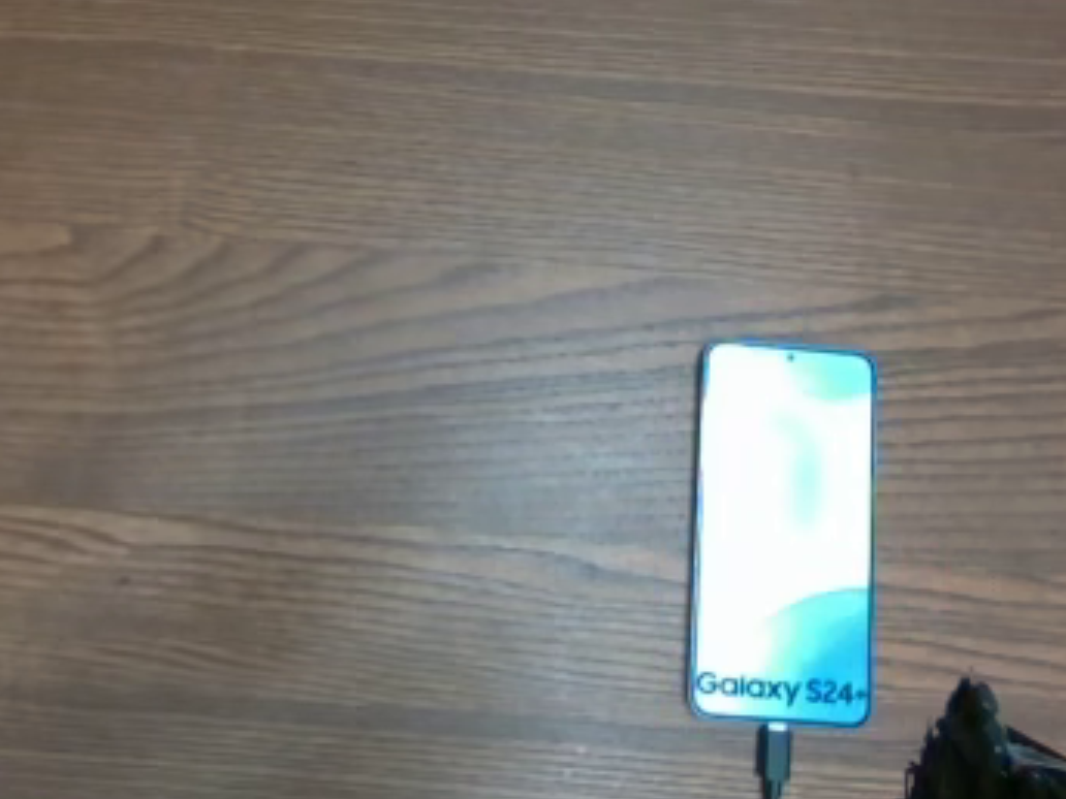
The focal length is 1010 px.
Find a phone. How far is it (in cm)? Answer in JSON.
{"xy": [782, 565], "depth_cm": 42.1}
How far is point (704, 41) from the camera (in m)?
0.467
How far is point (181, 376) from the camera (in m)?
0.430
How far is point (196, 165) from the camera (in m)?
0.446
